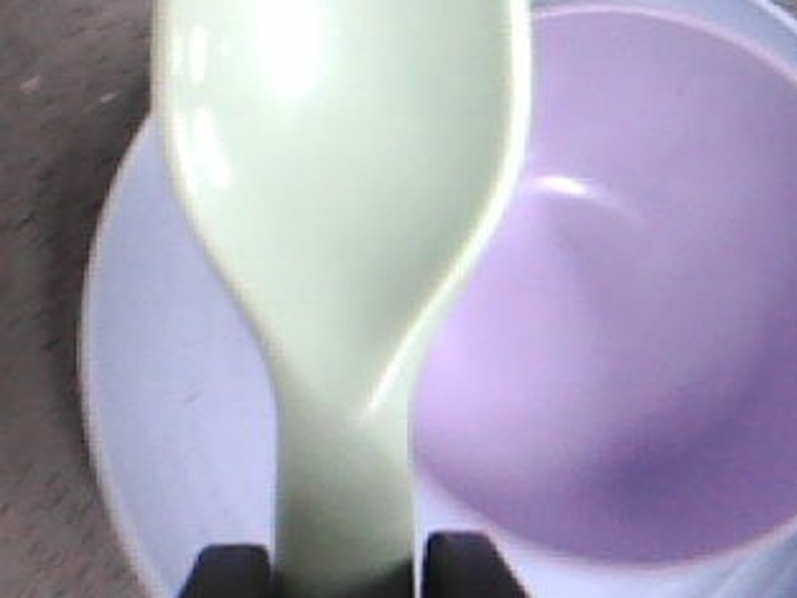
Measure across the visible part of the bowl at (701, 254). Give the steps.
True size ≈ 12.6 cm
Endpoints: (605, 561), (765, 51)
Size in the image = √((765 - 605)² + (561 - 51)²) = 535 px
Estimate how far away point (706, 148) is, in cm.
33.0
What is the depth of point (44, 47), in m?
0.355
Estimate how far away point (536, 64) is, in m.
0.296
